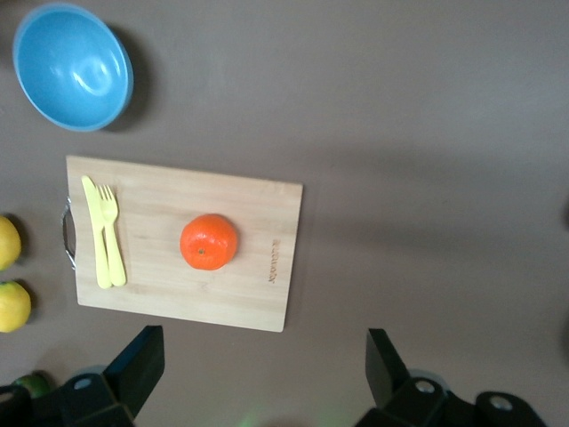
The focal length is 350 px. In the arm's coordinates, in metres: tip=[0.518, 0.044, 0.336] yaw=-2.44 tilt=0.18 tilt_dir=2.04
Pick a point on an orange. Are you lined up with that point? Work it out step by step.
Orange: pixel (208, 239)
Spot straight below the gripper: (289, 200)
Offset right in the picture ≈ -0.103 m
Offset up in the picture ≈ -0.038 m
Picture right, in the arm's axes = (cos(yaw), sin(yaw)) = (cos(-2.44), sin(-2.44)) = (-0.764, -0.645)
Picture up, in the arm's axes = (-sin(yaw), cos(yaw)) = (0.645, -0.764)
Move = offset right × picture right + offset up × picture up = -0.103 × (-0.764, -0.645) + (-0.038) × (0.645, -0.764) = (0.054, 0.095) m
New position = tip + move = (0.518, 0.044) + (0.054, 0.095) = (0.572, 0.139) m
Length of the move = √(0.054² + 0.095²) = 0.109 m
Lined up (within 0.02 m)? 0.109 ≥ 0.02, so no
